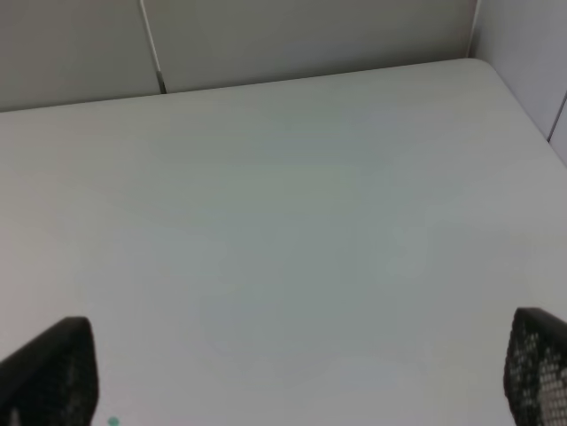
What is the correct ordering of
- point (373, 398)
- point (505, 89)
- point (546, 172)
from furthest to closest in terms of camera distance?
point (505, 89) > point (546, 172) > point (373, 398)

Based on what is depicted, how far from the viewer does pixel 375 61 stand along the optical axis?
72.6 cm

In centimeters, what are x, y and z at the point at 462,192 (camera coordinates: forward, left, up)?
(52.7, -17.2, 2.3)

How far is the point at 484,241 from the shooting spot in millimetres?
484

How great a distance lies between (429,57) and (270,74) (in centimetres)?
21.4

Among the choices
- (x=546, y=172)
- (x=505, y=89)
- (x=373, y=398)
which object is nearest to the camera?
(x=373, y=398)

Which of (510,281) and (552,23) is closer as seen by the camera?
(510,281)

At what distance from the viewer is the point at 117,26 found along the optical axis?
662 mm

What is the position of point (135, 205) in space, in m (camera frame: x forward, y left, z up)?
(0.533, 0.147, 0.010)

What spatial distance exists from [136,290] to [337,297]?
6.72 inches

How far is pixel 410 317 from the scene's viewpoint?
435mm

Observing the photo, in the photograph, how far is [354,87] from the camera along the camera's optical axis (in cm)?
65.4

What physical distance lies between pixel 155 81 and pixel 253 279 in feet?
1.21

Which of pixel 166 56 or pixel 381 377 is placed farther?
pixel 166 56

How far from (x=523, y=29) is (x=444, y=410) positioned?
429 mm

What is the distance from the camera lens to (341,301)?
0.45 meters

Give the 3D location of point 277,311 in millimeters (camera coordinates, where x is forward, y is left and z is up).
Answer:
(444, 6, -79)

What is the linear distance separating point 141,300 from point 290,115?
279mm

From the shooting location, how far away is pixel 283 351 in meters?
0.42

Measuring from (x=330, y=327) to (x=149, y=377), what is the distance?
0.14 metres

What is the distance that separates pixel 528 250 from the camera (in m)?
0.48

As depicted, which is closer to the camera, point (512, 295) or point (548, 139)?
point (512, 295)

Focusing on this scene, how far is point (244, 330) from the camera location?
432mm
